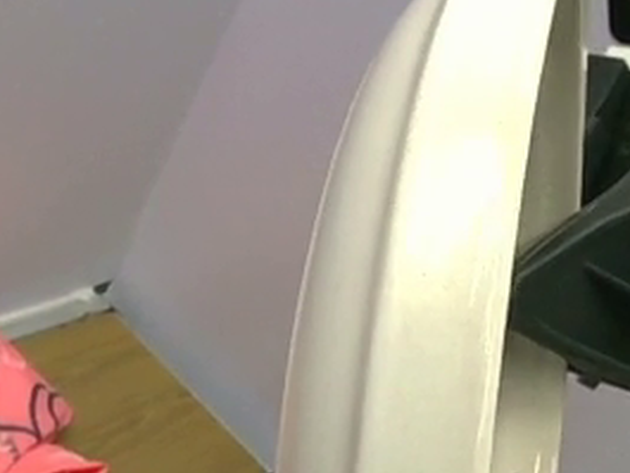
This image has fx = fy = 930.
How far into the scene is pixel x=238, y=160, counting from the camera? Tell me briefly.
Depth: 953 millimeters.
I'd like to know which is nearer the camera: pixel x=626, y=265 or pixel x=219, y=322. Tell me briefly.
That's pixel x=626, y=265.
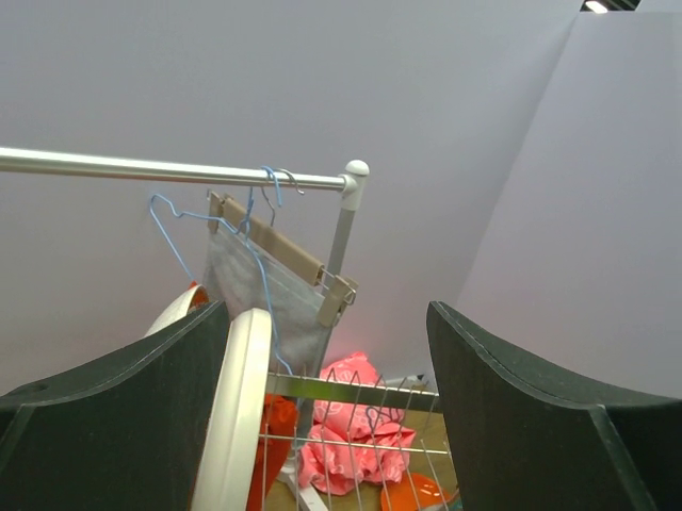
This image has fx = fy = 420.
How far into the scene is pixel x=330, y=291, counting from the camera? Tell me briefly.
Depth: 446 millimeters.
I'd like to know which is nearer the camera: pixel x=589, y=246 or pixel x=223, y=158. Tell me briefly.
That's pixel x=223, y=158.
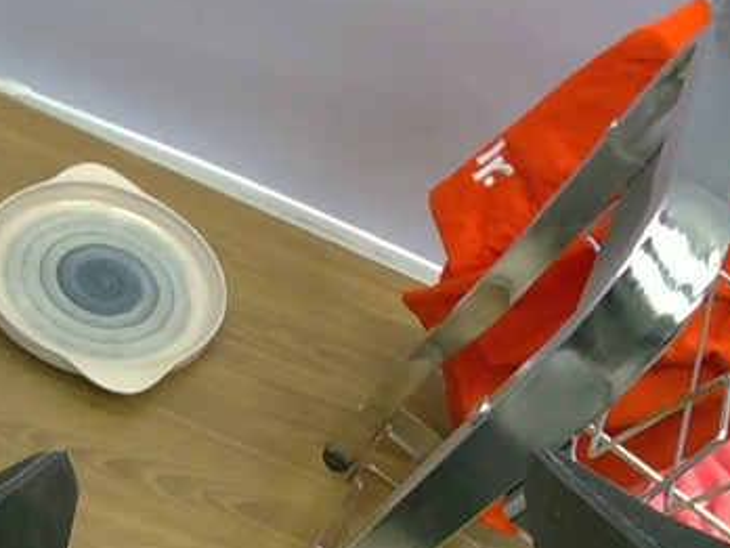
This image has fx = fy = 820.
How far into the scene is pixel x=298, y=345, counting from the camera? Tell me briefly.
Depth: 690 millimeters.
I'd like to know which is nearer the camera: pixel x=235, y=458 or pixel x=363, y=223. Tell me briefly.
That's pixel x=235, y=458.
